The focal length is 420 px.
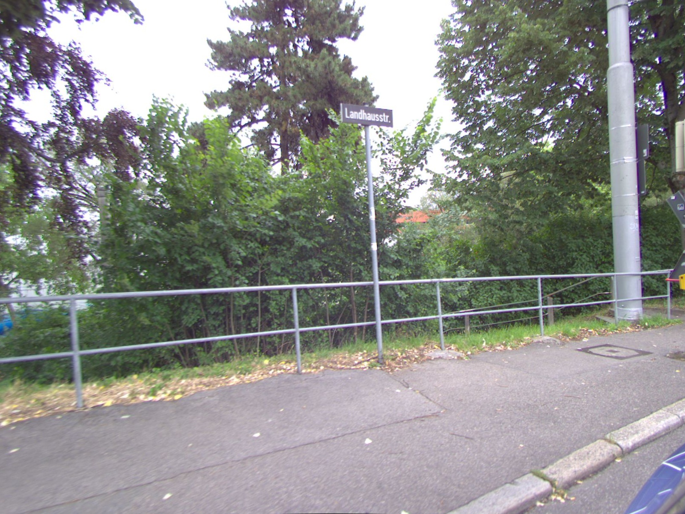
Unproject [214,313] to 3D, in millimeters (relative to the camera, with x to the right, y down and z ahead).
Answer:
(-2266, 958, 7455)

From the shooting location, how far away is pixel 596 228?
12.2 m

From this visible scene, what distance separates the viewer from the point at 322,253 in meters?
6.78

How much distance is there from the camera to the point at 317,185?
6.33 metres

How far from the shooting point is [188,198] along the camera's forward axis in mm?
6065

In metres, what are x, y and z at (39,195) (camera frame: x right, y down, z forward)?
(-5.97, -1.16, 8.24)

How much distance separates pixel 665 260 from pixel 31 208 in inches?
583

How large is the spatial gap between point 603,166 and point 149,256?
1066 centimetres

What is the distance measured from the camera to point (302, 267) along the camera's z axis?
6.83 metres

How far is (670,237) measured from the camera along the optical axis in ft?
37.4

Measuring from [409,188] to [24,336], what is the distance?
672 cm

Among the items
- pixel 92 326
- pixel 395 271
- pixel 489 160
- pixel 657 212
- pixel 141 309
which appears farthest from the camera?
pixel 657 212

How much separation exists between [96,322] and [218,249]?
2.90 meters

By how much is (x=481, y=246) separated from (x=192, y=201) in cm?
940

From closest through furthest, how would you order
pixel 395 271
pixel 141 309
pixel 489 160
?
pixel 141 309
pixel 395 271
pixel 489 160

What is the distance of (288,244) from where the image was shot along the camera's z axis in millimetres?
6420

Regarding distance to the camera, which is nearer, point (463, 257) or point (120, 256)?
point (120, 256)

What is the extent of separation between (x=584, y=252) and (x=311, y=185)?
883 cm

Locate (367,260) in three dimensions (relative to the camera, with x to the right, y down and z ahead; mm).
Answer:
(401, 49, 6956)

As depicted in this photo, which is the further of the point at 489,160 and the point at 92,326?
the point at 489,160

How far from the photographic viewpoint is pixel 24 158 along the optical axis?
799 cm

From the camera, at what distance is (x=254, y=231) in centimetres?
599

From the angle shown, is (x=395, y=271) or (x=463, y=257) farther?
(x=463, y=257)
